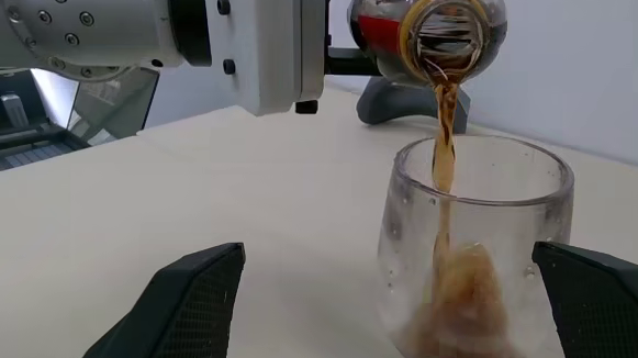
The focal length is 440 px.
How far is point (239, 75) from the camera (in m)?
0.152
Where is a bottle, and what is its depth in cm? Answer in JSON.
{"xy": [428, 20], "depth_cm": 14.2}
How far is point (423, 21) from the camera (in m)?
0.143
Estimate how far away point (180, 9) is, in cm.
18.3
